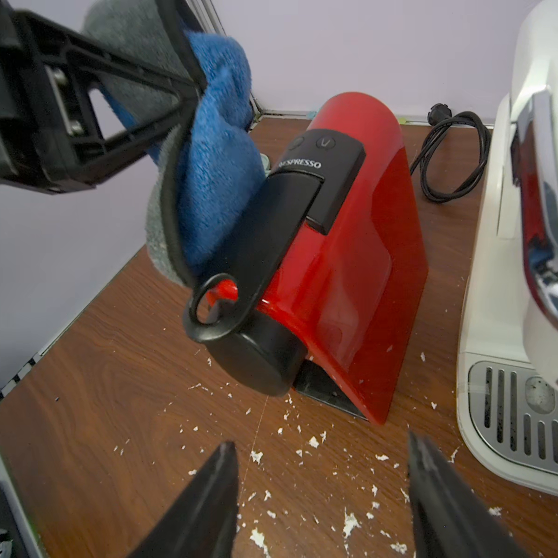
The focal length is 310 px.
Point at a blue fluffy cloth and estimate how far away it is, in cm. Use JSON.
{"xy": [219, 163], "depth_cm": 17.4}
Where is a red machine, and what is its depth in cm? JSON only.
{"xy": [312, 282], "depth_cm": 16.9}
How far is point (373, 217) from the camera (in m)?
0.216
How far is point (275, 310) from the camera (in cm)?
15.9
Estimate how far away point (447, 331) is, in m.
0.324
